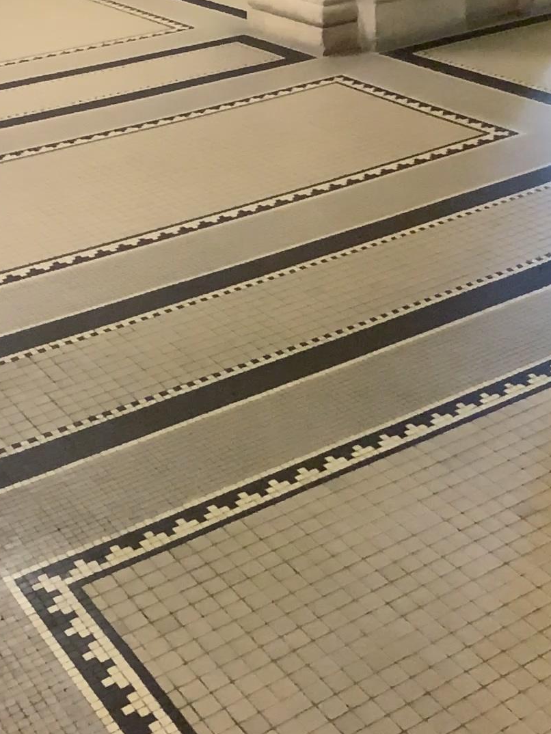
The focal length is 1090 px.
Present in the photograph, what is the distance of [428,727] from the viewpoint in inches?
70.5

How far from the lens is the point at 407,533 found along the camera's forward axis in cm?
226

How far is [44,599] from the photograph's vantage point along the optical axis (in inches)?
83.3

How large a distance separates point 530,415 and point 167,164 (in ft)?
7.33

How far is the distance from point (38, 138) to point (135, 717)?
3.42 metres

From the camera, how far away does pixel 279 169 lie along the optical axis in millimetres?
4269

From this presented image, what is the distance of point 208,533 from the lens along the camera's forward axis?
2.28 metres

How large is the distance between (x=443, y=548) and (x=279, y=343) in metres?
0.98

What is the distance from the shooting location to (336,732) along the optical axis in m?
1.79

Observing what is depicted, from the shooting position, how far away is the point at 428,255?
138 inches

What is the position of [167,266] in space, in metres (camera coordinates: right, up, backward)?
(-0.35, 0.32, -3.53)

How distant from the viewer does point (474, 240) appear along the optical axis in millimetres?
3594

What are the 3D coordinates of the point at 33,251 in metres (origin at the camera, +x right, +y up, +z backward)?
(-0.81, 0.39, -3.68)

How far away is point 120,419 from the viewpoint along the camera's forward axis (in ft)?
8.84

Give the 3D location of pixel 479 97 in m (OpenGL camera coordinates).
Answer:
(0.93, 1.22, -5.04)
